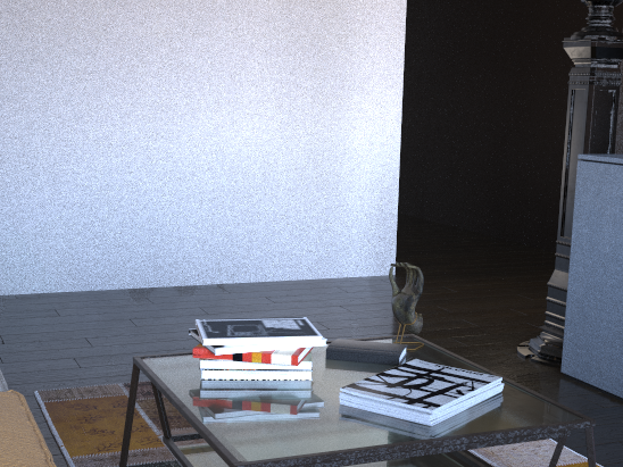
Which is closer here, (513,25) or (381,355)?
(381,355)

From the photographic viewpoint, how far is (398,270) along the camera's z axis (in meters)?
6.04

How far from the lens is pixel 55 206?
5097 mm

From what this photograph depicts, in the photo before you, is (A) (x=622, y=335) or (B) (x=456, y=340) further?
(B) (x=456, y=340)

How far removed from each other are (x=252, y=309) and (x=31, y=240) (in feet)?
3.89

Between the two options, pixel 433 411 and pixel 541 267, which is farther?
pixel 541 267

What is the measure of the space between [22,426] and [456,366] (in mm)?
997

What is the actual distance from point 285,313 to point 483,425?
2898 mm

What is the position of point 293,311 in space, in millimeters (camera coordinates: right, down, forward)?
(-84, 378, 4833)

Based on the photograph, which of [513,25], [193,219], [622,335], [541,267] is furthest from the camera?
[513,25]

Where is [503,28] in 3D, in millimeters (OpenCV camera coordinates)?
(1403, -1492, 7491)

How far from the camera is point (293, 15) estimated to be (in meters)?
5.45

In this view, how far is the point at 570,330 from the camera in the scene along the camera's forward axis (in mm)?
3755

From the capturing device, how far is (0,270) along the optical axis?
503 cm

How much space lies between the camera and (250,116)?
17.8ft

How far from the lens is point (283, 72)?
5.47 meters

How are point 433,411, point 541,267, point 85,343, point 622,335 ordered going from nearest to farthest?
1. point 433,411
2. point 622,335
3. point 85,343
4. point 541,267

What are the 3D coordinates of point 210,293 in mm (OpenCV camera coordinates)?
(-520, 313, 5219)

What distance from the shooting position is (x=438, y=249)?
6944 millimetres

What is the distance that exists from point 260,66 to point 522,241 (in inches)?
109

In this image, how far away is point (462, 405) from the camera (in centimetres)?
203

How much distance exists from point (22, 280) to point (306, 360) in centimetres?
320

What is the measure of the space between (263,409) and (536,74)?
557 centimetres
